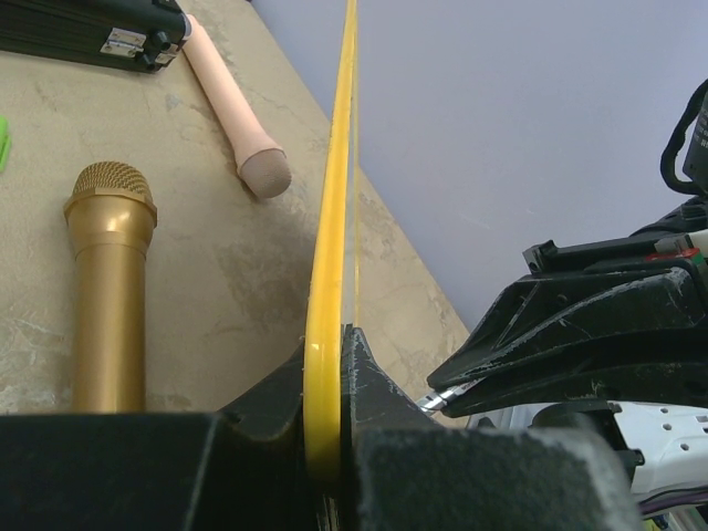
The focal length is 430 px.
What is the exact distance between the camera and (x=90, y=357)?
0.209 meters

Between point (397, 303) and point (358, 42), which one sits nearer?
point (397, 303)

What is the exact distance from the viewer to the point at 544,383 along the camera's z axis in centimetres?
20.1

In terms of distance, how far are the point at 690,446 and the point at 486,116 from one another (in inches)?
18.87

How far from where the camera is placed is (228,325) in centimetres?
31.8

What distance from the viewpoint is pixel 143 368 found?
0.228 m

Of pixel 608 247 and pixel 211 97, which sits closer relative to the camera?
pixel 608 247

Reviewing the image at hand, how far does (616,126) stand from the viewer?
58.1 centimetres

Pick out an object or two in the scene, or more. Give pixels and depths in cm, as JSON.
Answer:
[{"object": "gold microphone", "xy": [108, 287], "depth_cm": 22.8}, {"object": "black case", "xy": [90, 29], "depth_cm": 31.8}]

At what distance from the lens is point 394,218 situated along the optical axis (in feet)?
2.268

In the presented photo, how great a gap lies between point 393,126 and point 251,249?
0.411 metres

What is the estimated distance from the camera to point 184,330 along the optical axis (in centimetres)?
28.7

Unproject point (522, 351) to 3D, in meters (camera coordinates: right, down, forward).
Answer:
(0.076, 0.038, 0.202)

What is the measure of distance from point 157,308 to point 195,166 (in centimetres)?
15.7

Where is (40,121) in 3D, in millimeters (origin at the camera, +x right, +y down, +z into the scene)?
(-215, -99, 285)

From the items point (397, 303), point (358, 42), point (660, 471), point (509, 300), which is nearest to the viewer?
point (509, 300)

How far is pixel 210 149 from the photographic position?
16.28 inches

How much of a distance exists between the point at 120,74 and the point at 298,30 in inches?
17.43
